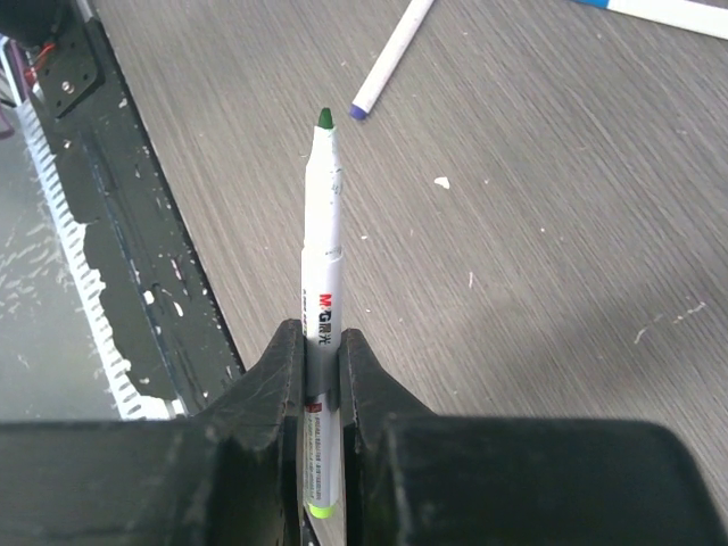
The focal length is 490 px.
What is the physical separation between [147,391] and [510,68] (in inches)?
14.15

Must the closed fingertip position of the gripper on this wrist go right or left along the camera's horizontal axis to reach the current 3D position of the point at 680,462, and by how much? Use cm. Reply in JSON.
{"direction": "right", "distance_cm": 3.3}

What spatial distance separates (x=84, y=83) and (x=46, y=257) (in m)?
0.167

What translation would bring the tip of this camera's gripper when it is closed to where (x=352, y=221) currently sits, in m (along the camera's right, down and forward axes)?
(0.003, -0.055, 0.192)

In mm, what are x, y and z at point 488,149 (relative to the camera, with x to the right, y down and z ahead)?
(77, -77, 311)

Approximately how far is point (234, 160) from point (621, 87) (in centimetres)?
26.5

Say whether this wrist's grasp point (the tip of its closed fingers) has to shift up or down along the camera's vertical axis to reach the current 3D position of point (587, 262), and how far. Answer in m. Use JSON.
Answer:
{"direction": "up", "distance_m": 0.026}

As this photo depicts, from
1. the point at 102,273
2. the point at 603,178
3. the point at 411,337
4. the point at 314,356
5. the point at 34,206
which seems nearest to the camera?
the point at 314,356

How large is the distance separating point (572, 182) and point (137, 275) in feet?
1.112

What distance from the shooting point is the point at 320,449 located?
12.8 centimetres

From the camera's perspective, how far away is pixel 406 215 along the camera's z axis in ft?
1.073

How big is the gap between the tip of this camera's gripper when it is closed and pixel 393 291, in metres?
0.181

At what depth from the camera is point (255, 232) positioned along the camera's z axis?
0.369 m

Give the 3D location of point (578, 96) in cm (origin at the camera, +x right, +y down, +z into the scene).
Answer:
(12.5, -10.3, 29.5)

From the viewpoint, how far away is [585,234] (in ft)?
0.945

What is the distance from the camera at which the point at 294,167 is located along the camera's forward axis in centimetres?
36.0

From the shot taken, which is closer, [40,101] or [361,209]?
[361,209]

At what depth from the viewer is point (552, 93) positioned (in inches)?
11.82

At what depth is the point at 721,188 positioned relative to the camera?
10.50 inches

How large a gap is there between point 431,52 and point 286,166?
0.127 meters

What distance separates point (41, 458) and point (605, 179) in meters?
0.307

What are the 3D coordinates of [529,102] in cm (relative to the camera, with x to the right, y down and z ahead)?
(10.0, -10.3, 30.4)

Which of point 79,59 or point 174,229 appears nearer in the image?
point 174,229

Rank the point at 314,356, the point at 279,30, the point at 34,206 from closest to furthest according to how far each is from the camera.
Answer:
the point at 314,356, the point at 279,30, the point at 34,206

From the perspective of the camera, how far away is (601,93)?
290mm

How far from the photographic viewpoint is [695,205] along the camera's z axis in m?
0.270

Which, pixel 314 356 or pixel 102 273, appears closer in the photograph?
pixel 314 356
